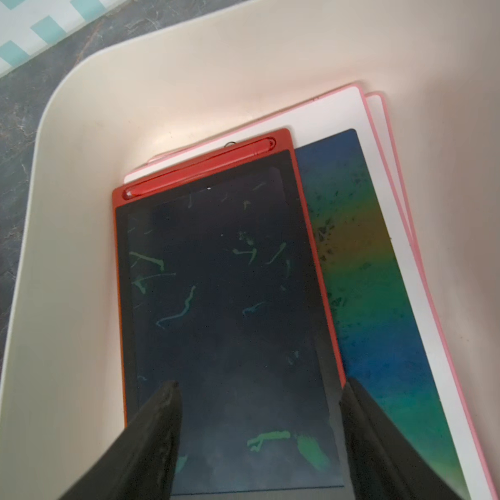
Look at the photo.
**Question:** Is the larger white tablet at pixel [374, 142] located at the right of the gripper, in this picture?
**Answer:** Yes.

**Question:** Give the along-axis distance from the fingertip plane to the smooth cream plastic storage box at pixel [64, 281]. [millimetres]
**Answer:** About 84 mm.

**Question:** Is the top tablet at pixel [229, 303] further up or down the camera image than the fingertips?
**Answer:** Up.

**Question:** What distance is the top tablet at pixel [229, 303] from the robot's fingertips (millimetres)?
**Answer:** About 86 mm.

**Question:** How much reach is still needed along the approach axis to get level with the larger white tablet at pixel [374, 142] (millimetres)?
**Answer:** About 121 mm.

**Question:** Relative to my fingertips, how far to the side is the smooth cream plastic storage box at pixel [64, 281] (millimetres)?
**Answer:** Left by 127 mm.

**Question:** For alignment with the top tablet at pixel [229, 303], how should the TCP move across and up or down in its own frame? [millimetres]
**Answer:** Left by 22 mm / down by 23 mm.

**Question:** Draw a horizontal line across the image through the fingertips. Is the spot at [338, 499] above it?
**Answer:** No.

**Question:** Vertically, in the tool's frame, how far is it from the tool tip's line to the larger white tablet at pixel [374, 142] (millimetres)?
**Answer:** Up by 62 mm.

